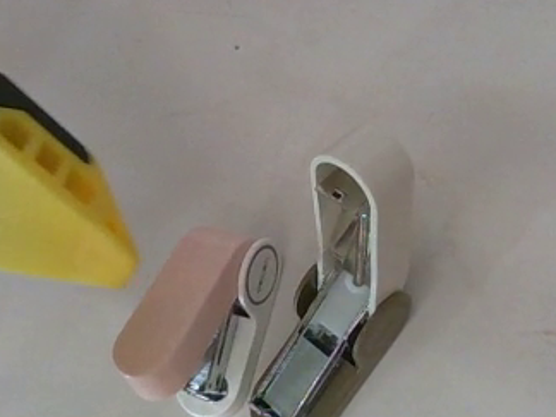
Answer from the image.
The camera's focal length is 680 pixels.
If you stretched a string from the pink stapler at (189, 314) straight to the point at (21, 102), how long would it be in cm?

8.3 cm

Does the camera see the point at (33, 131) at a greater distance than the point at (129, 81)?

No

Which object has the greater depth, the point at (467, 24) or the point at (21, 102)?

The point at (467, 24)

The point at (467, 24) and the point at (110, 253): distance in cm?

14.4 cm

